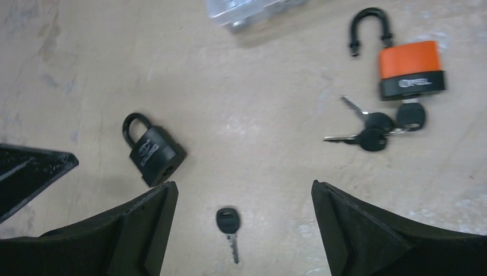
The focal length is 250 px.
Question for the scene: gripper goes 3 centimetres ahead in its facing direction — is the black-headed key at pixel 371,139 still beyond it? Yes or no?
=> Yes.
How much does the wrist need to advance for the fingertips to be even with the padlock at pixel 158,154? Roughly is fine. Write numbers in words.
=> Nine centimetres.
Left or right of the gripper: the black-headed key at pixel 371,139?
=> Right.
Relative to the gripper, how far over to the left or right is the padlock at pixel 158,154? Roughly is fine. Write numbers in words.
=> Ten centimetres to the left.
